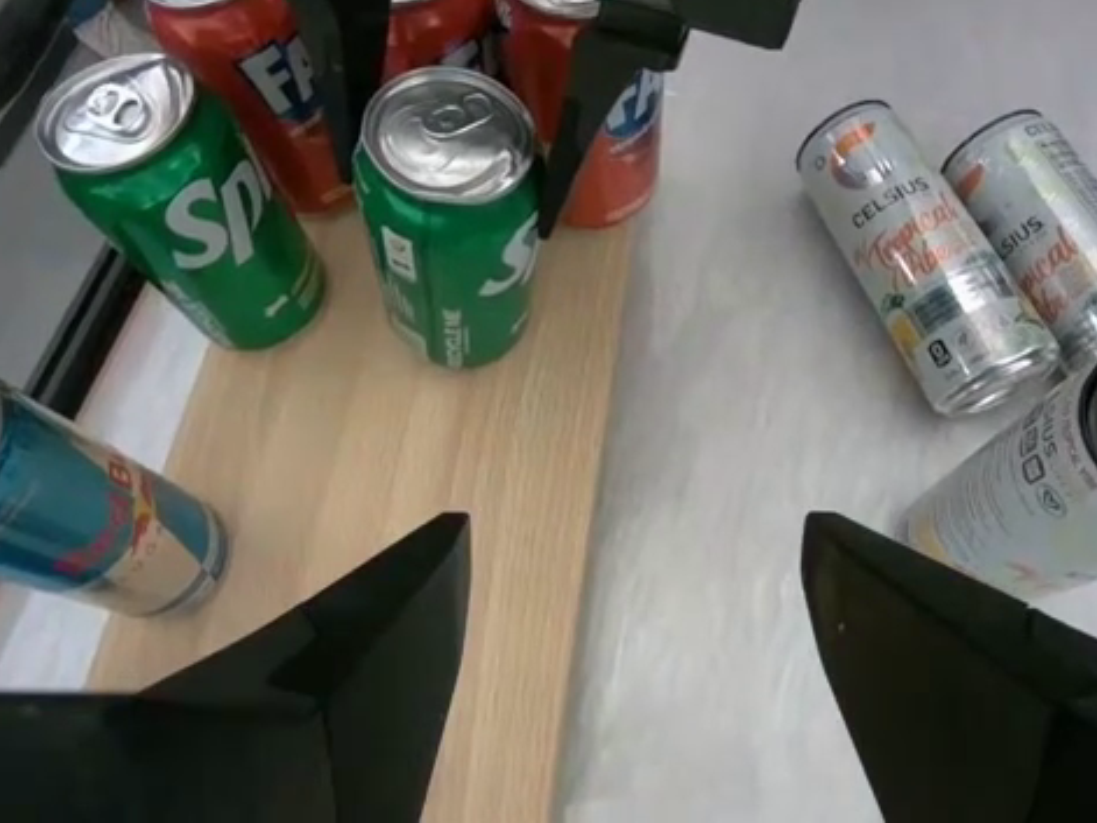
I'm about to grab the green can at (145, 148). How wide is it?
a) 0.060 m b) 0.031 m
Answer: a
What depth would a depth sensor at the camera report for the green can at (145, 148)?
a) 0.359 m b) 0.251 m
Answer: b
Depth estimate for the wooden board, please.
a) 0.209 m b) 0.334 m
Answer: b
